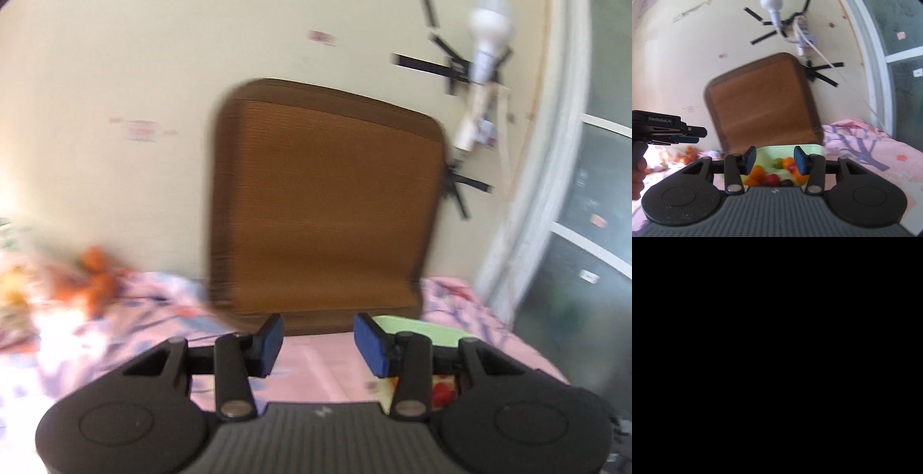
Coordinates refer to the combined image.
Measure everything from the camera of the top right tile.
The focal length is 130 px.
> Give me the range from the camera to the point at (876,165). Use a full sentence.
From the lens, the point at (876,165) is about 20.8 cm away.
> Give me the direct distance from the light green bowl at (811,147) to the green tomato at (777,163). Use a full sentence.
From the light green bowl at (811,147) to the green tomato at (777,163) it is 8.8 cm.
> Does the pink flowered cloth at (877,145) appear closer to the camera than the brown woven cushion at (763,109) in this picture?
yes
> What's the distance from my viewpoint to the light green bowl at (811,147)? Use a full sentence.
The distance from the camera to the light green bowl at (811,147) is 29.1 cm.
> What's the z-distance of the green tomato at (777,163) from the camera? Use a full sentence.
Relative to the camera, the green tomato at (777,163) sits at a depth of 30.9 cm.
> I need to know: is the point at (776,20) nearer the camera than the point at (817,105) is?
yes
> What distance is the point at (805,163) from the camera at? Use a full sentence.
Along the camera's viewing axis, the point at (805,163) is 9.4 cm out.
